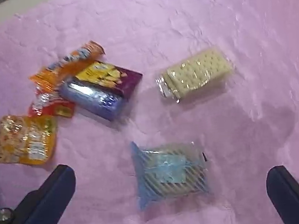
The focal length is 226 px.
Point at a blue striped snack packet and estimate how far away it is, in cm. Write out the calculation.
Position in the image: (166, 170)
Edge pixels: (136, 176), (206, 165)
Size in the image = sqrt((206 - 136)**2 + (176 - 165)**2) = 71 px
Physical size ~ 7.2 cm
Distance = focal length * physical size / size in the image = 226 * 7.2 / 71 = 22.9 cm
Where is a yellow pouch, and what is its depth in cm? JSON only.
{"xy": [26, 140], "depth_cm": 22.7}
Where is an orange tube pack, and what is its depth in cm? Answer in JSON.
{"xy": [72, 65], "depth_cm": 26.0}
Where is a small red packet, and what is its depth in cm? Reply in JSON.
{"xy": [52, 107], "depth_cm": 25.1}
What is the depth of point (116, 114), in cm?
25.4
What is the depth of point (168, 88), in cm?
27.8
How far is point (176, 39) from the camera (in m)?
0.329
